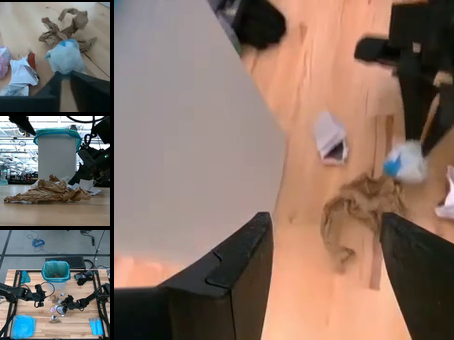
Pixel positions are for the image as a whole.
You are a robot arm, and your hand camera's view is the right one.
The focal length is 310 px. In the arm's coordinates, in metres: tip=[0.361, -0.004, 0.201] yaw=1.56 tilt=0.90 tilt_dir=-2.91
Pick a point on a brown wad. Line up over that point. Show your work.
Brown wad: at (361, 212)
Where the gripper would land: (380, 299)
Gap right in the image ≈ -0.010 m
Gap up in the image ≈ 0.084 m
Image right, in the arm's axes = (cos(yaw), sin(yaw)) = (cos(1.56), sin(1.56)) = (0.011, 1.000)
Image up, in the arm's axes = (-sin(yaw), cos(yaw)) = (-1.000, 0.011)
Move = gap right * image right + gap up * image up = -0.010 * (0.011, 1.000) + 0.084 * (-1.000, 0.011) = (-0.084, -0.009) m
Goal = tip + move = (0.361, -0.004) + (-0.084, -0.009) = (0.277, -0.013) m
Distance to move = sqrt((-0.084)^2 + (-0.009)^2) = 0.084 m
Lined up already (within 0.02 m)? 0.084 >= 0.02, so no
